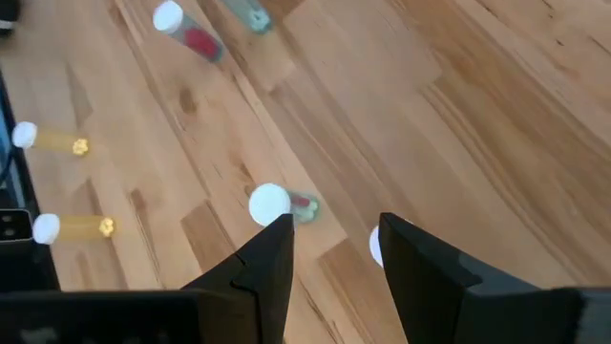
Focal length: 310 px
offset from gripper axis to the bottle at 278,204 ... Left by 3.2 centimeters / down by 3.0 centimeters
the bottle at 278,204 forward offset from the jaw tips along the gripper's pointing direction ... 7.6 centimeters
